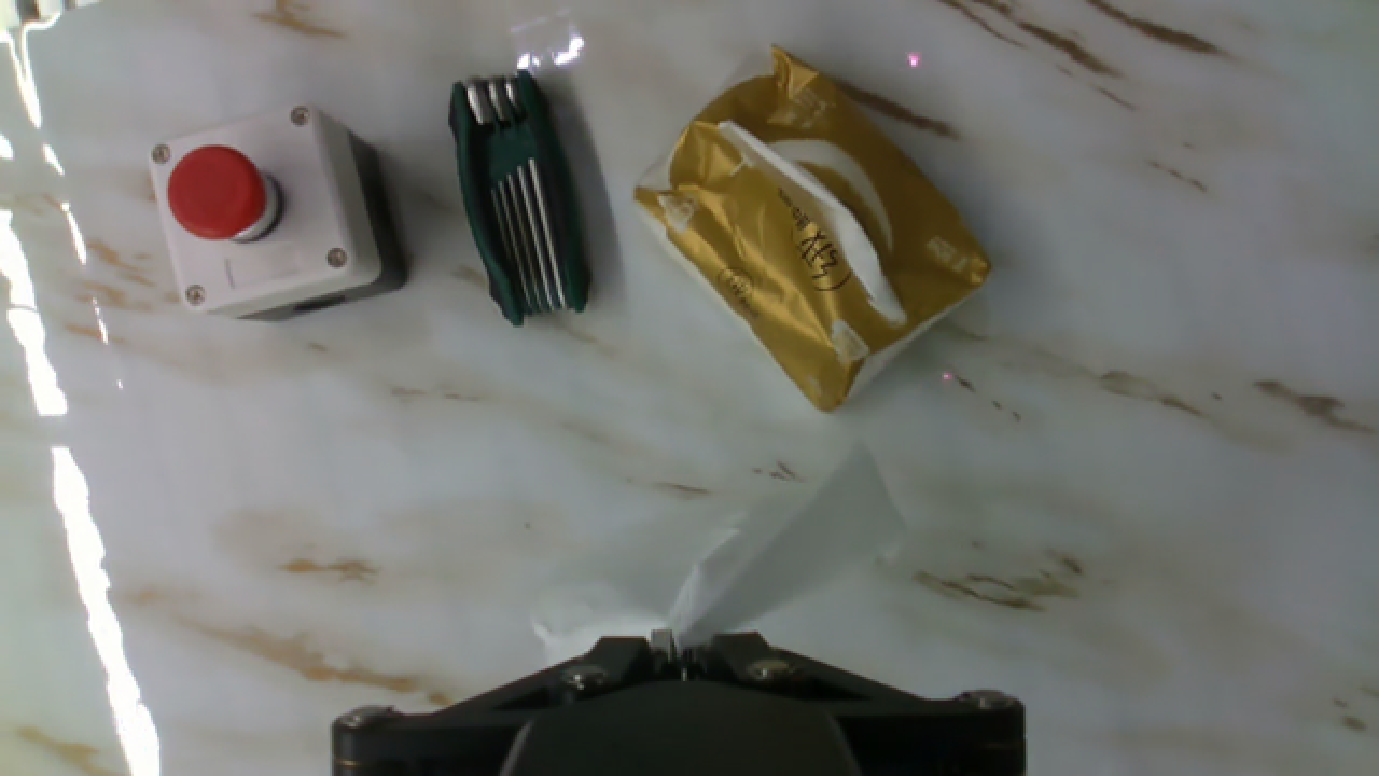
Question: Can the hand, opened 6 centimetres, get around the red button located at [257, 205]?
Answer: yes

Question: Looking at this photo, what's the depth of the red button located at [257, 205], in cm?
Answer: Looks like 35.8 centimetres.

